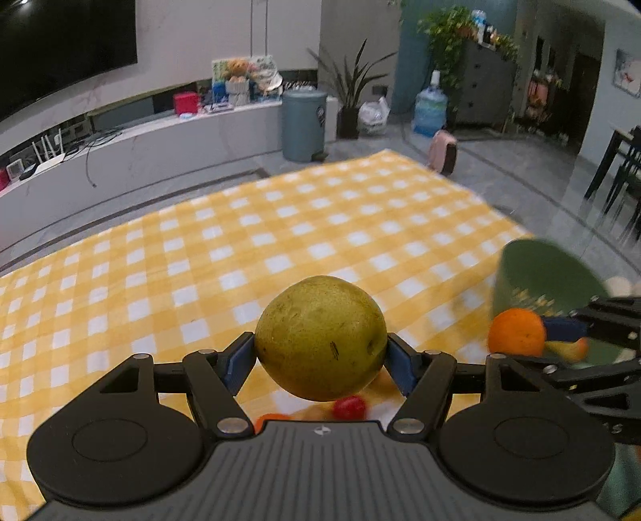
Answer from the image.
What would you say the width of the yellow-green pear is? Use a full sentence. A grasp on the yellow-green pear requires a jaw opening of about 2.3 inches.
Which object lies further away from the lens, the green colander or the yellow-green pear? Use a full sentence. Given the green colander and the yellow-green pear, the farther one from the lens is the green colander.
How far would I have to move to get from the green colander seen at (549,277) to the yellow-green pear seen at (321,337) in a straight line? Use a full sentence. The yellow-green pear lies at a distance from the green colander of about 15.0 inches.
